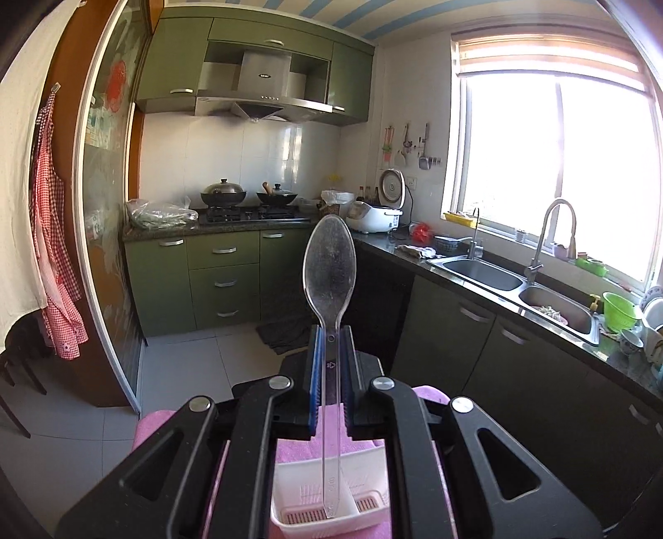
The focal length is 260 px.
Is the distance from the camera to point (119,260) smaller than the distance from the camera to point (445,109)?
yep

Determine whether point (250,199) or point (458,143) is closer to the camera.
Point (458,143), I think.

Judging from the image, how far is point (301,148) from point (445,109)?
It's about 1.23m.

